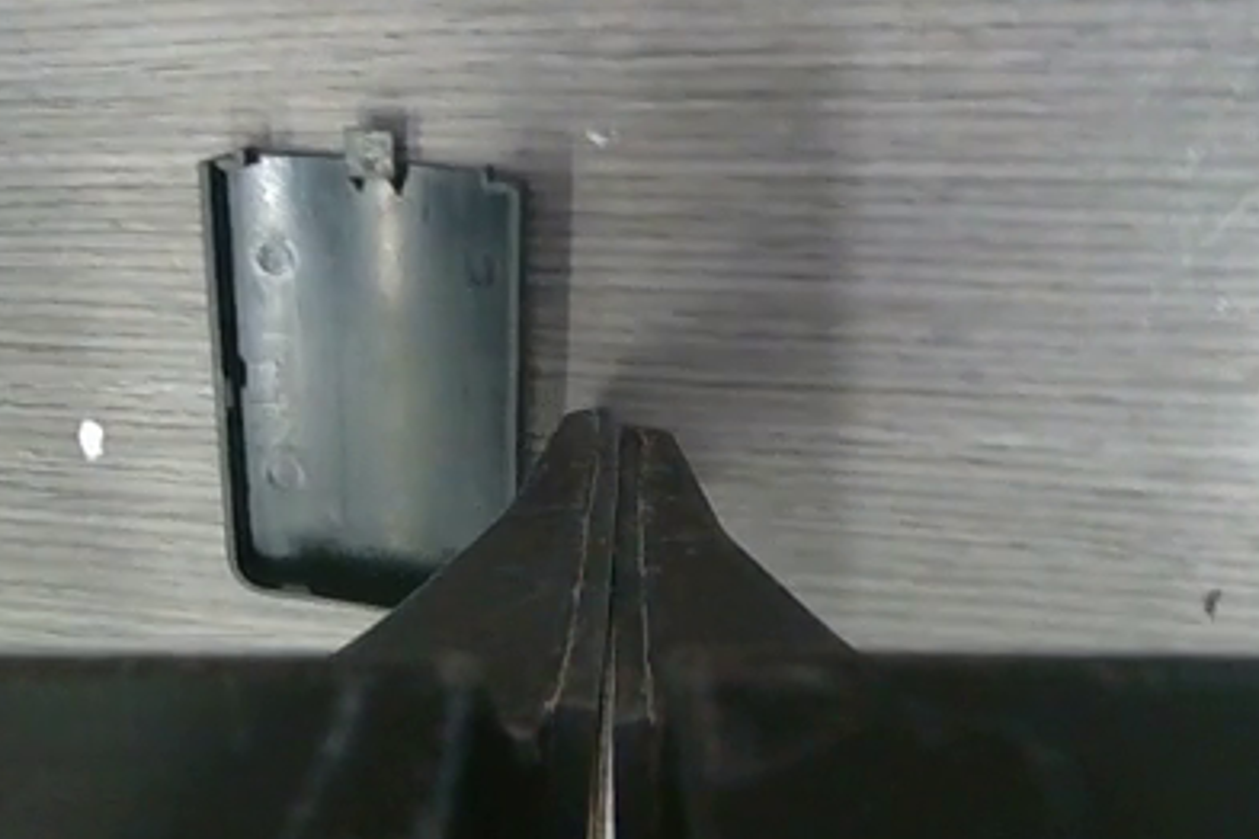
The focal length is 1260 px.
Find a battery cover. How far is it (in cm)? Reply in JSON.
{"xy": [366, 376], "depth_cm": 15.2}
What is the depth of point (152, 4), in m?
0.146
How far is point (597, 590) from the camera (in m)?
0.094
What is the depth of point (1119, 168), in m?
0.130
